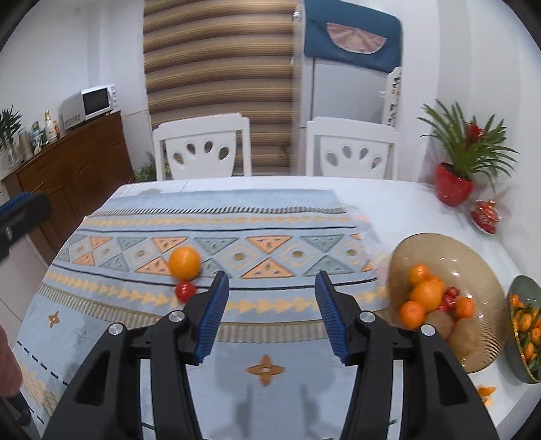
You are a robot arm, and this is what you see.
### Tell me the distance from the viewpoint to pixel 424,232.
43.2 centimetres

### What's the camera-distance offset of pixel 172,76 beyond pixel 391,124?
60.3 centimetres

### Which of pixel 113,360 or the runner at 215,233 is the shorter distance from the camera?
pixel 113,360

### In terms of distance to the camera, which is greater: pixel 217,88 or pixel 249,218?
pixel 217,88

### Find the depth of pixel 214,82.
145.4 centimetres

